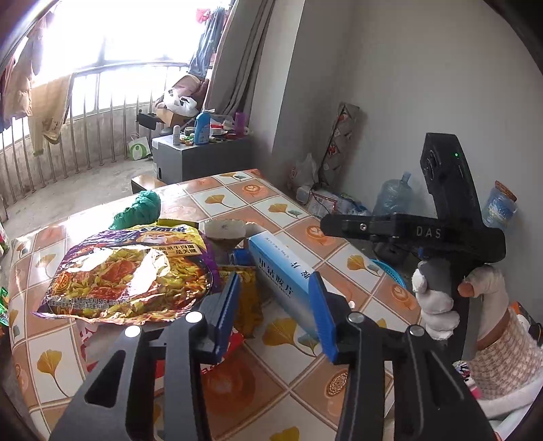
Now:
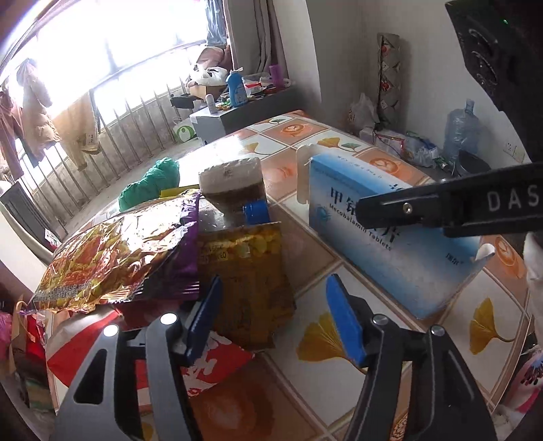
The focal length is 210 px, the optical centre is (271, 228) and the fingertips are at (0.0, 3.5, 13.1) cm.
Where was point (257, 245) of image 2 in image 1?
[245, 277]
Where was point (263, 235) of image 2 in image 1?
[247, 272]
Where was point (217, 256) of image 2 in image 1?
[224, 277]
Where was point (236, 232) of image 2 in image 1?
[233, 267]
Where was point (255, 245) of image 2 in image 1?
[244, 276]
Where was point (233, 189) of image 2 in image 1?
[227, 238]
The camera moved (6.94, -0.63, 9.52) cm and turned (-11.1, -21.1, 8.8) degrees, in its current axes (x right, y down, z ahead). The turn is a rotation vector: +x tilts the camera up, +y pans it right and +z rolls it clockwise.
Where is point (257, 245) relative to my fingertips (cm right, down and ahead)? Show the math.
Same point in image 1: (245, 277)
Lens distortion: small
Without the rotation = (245, 277) rotated by (11.1, 21.1, -8.8) degrees = (328, 233)
Shift in x = 328 - 257 = 71 px
Pixels from centre = 328 - 271 = 57 px
Depth = (focal length · move right - pixels from centre · move ahead) / shift = (210 · 6.94 - 57 · 9.52) / 71 = (1457.4 - 542.64) / 71 = 914.76 / 71 = 12.9 cm
Right of the camera = (x - centre x) · depth / focal length = (257 - 271) · 12.9 / 210 = -0.9 cm
Down from the camera = (y - centre y) · depth / focal length = (245 - 228) · 12.9 / 210 = 1.0 cm
Offset = (right, down, depth) - fingertips = (-0.9, 1.0, 12.9) - (0.0, 3.5, 13.1) = (-0.9, -2.5, -0.2) cm
Between the fingers? no
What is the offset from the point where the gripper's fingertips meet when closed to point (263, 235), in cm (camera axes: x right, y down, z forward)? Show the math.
Same point in image 1: (247, 272)
Lens distortion: small
Without the rotation = (247, 272) rotated by (11.1, 21.1, -8.8) degrees = (329, 228)
Shift in x = 329 - 263 = 66 px
Pixels from centre = 329 - 271 = 58 px
Depth = (focal length · move right - pixels from centre · move ahead) / shift = (210 · 6.94 - 58 · 9.52) / 66 = (1457.4 - 552.16) / 66 = 905.24 / 66 = 13.7 cm
Right of the camera = (x - centre x) · depth / focal length = (263 - 271) · 13.7 / 210 = -0.5 cm
Down from the camera = (y - centre y) · depth / focal length = (235 - 228) · 13.7 / 210 = 0.5 cm
Offset = (right, down, depth) - fingertips = (-0.5, 0.5, 13.7) - (0.0, 3.5, 13.1) = (-0.5, -3.0, 0.6) cm
Between the fingers? no
